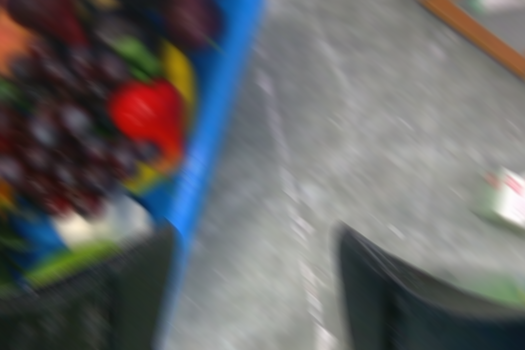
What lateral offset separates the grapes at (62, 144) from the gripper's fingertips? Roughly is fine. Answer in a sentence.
Seen from the wrist camera, the grapes at (62, 144) are offset from the fingertips by 14 cm left.

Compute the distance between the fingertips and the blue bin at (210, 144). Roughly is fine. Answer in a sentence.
The gap from the gripper tips to the blue bin at (210, 144) is around 12 cm.

